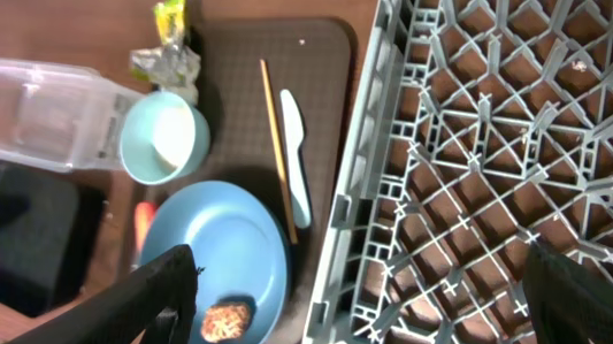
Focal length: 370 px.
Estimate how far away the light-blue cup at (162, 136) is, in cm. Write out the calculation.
Real span ≈ 12.2 cm
Endpoints: (120, 151), (205, 121)
Span in the image = √((205 - 120)² + (151 - 121)²) = 90 px
Distance from the camera = focal length × real span / span in the image = 370 × 12.2 / 90 = 50.2 cm
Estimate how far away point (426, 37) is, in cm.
42.7
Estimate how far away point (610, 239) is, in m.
0.339
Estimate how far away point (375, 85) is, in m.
0.362
